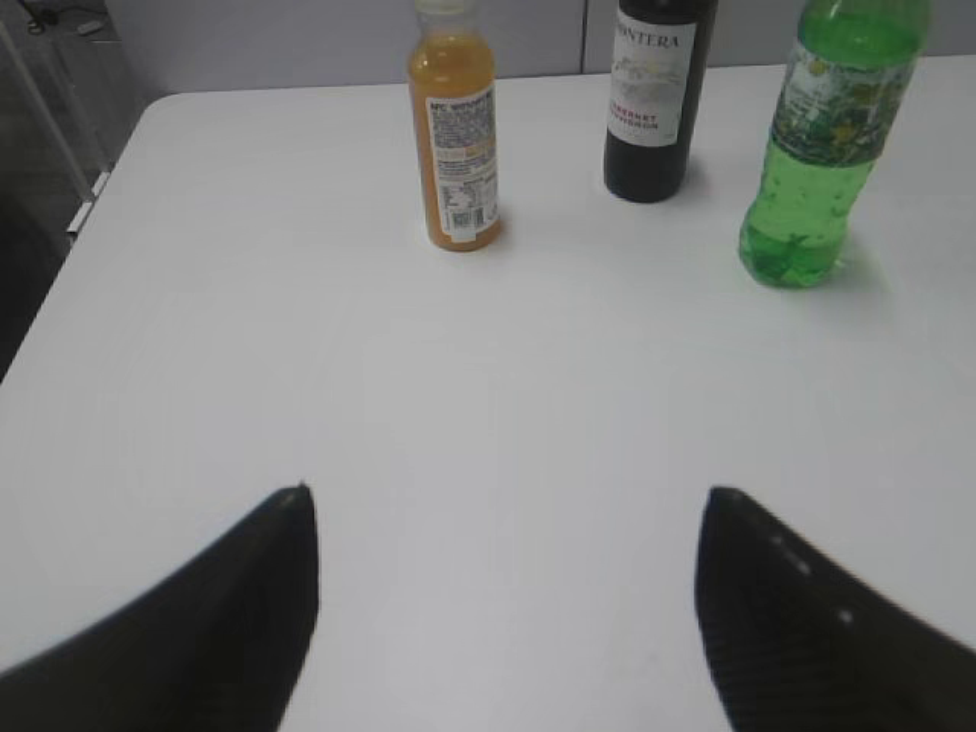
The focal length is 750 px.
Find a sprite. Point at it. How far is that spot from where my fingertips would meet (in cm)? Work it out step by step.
Where the fingertips would meet: at (506, 547), depth ≈ 12.0 cm
Sprite: at (824, 153), depth ≈ 41.3 cm
Ahead = object depth - fingertip depth = 41.3 - 12.0 = 29.3 cm
Right of the fingertips ≈ 17.9 cm
Down from the fingertips ≈ -13.7 cm
Distance = sqrt(ahead^2 + right^2 + down^2) = sqrt(29.3^2 + 17.9^2 + (-13.7)^2) = 37.0 cm
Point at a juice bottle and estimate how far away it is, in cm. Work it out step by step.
Location: (455, 138)
Edges: (415, 127), (496, 124)
Apparent size = sqrt((496 - 415)^2 + (127 - 124)^2) = 81 px
Physical size ≈ 5.1 cm
Depth = focal length * physical size / apparent size = 750 * 5.1 / 81 = 47.2 cm
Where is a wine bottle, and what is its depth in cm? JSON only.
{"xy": [659, 99], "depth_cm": 49.7}
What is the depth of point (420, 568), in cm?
37.2
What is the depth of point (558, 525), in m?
0.39
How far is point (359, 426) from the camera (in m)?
0.43
